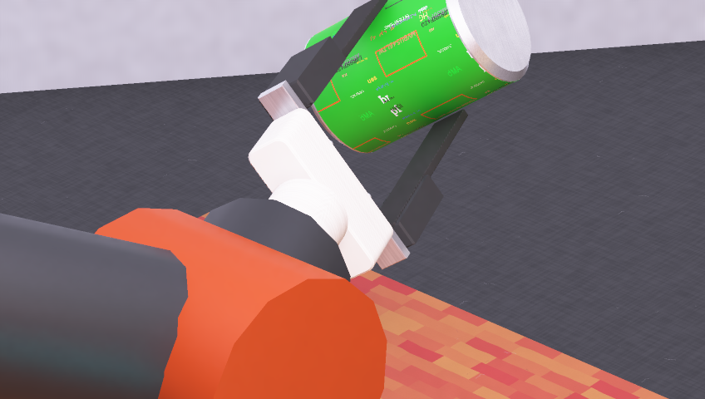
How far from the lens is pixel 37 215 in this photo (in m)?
3.203

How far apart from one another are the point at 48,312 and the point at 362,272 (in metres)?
0.234

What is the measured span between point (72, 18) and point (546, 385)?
228.5 centimetres

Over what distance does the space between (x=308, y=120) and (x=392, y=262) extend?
0.090m

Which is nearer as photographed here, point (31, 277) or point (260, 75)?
point (31, 277)

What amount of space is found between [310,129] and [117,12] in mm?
2392

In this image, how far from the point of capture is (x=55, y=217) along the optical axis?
3.193 meters

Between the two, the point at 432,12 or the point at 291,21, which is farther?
the point at 291,21

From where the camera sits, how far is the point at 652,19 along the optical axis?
3.492 m

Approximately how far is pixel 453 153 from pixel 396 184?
2005 mm

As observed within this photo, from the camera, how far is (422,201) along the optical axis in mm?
1218

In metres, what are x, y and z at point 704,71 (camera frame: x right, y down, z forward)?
(0.512, -0.185, 3.405)

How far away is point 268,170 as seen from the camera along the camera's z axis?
115.5cm

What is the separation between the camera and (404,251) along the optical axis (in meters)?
1.196

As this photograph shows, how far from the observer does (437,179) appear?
318.2cm

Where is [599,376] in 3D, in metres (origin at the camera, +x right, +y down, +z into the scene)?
(0.141, 0.101, 1.338)

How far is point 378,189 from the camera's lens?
3.173 m

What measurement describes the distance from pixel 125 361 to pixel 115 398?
0.063 ft

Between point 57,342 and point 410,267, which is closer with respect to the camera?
point 57,342

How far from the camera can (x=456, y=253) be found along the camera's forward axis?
2.989 meters

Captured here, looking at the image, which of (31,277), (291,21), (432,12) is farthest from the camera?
(291,21)

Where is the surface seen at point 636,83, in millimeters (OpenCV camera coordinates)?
(411, -168, 3392)

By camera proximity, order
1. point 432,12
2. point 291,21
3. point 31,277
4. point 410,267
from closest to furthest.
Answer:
point 31,277 → point 432,12 → point 410,267 → point 291,21
